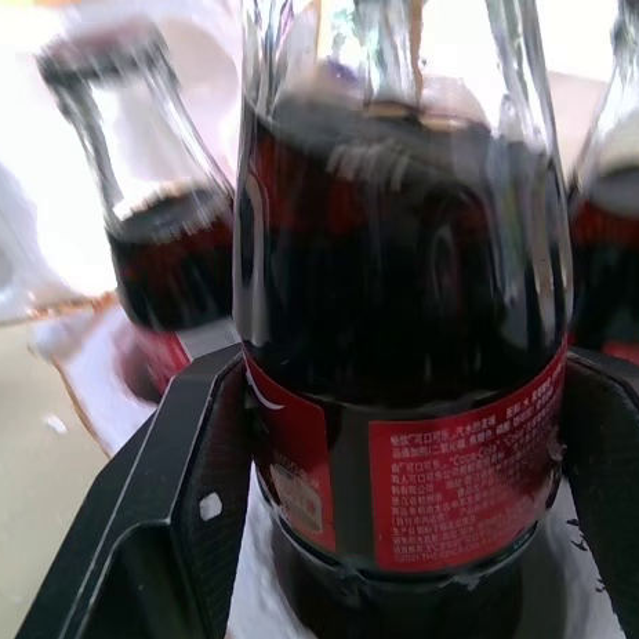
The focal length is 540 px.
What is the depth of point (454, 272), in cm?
6.3
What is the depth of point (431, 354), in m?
0.064
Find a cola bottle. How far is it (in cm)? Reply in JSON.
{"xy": [402, 254], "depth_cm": 6.3}
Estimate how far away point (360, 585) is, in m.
0.081
